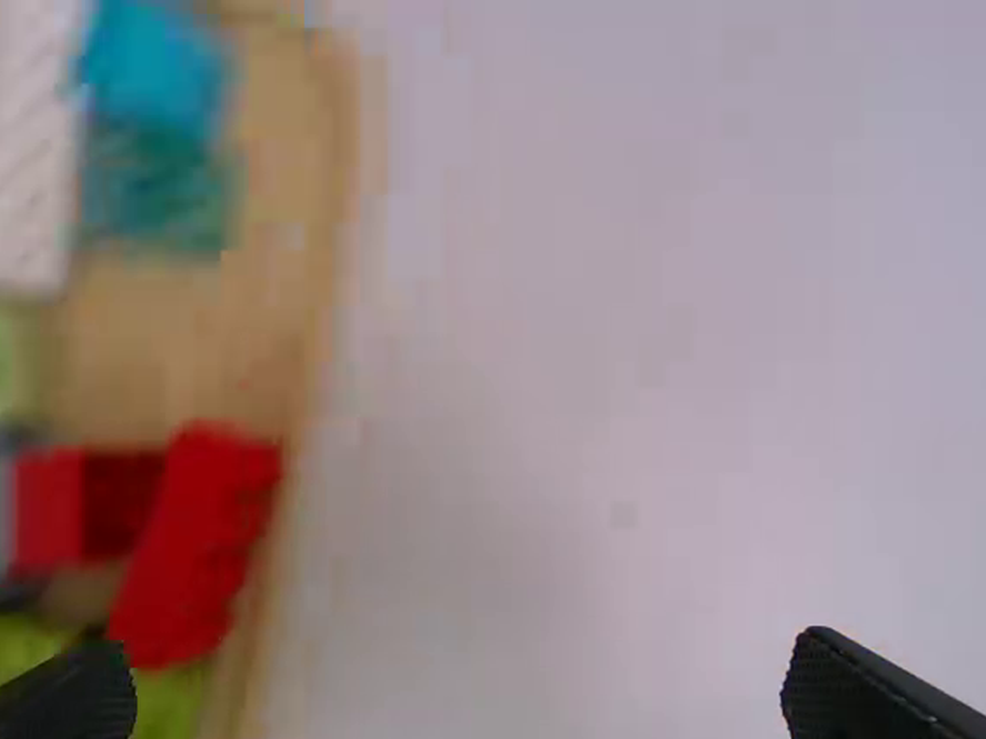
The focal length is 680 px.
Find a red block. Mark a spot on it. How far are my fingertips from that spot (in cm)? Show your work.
Where the fingertips would meet: at (461, 670), depth ≈ 9.5 cm
Red block: at (195, 548), depth ≈ 17.9 cm
Ahead = object depth − fingertip depth = 17.9 − 9.5 = 8.4 cm
Right of the fingertips ≈ -7.0 cm
Down from the fingertips ≈ -0.1 cm
Total distance = √(ahead² + right² + down²) = √(8.4² + (-7.0)² + (-0.1)²) = 10.9 cm
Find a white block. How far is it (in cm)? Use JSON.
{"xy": [18, 146], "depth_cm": 20.0}
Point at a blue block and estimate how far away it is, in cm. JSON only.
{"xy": [153, 72], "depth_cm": 19.8}
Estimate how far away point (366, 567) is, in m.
0.21
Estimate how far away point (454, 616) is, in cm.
21.3
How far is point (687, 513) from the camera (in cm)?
21.5
